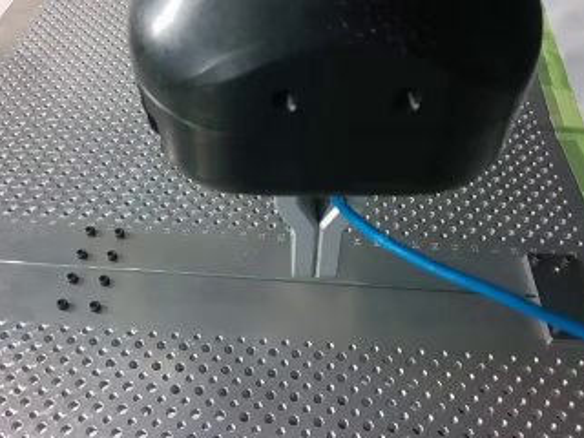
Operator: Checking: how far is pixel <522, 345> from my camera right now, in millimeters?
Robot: The camera is 504 mm from pixel <522, 345>.
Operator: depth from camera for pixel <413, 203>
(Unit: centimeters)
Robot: About 61.8 cm.
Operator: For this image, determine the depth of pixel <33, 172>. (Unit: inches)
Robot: Close to 24.6 in.
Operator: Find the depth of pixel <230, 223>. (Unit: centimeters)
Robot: Maybe 58.7 cm.
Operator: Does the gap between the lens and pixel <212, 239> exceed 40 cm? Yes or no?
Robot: yes
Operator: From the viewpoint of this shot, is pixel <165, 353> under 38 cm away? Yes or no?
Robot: no
